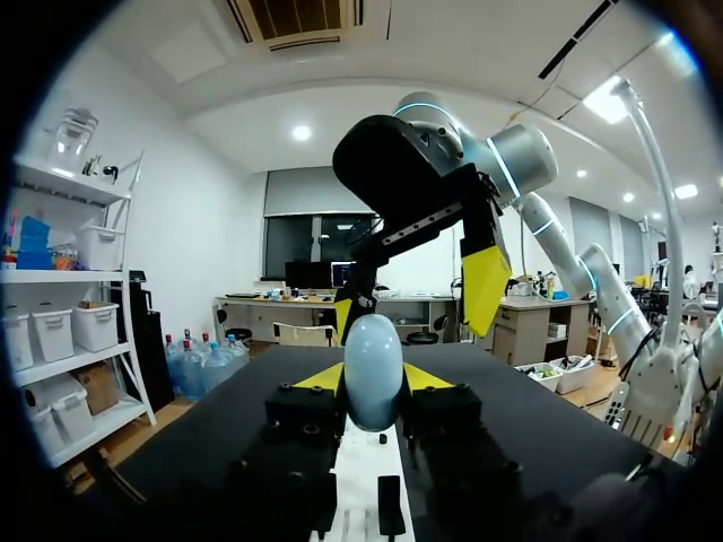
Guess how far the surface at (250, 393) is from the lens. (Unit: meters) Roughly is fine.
0.4
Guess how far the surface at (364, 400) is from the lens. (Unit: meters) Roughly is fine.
0.1
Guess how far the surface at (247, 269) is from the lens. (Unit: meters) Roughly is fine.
3.0
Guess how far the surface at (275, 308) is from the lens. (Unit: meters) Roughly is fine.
2.9
